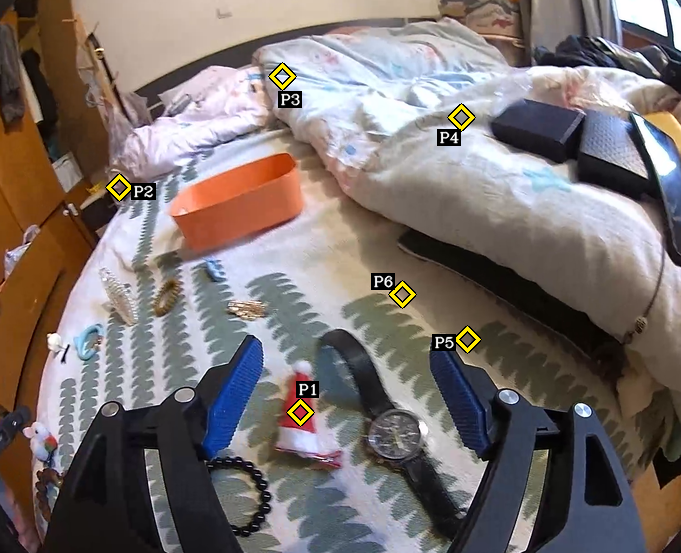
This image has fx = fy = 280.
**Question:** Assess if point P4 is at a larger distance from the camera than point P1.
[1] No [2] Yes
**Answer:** [2]

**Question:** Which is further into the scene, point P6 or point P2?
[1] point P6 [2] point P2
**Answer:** [2]

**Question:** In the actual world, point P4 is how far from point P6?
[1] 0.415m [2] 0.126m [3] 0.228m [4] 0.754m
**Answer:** [3]

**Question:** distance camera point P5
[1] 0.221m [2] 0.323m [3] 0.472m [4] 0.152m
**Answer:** [1]

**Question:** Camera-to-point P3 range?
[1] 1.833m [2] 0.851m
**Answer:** [2]

